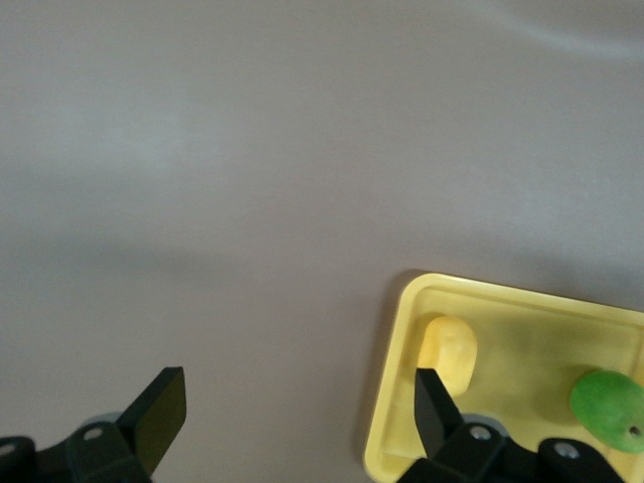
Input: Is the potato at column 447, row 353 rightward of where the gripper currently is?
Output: yes
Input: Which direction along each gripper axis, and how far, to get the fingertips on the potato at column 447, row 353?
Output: In the gripper's own frame, the offset from the fingertips to the potato at column 447, row 353 is 14.6cm to the right, 8.2cm down and 26.4cm forward.
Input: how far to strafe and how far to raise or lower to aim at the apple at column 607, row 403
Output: Getting the TCP in line with the apple at column 607, row 403 takes 30.4cm to the right and 12.2cm down.
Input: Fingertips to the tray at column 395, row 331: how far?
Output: Measured at the fingertips, my distance to the tray at column 395, row 331 is 30.8cm.
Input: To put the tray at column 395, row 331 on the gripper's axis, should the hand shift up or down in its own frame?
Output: In the tool frame, the vertical direction toward the tray at column 395, row 331 is down.
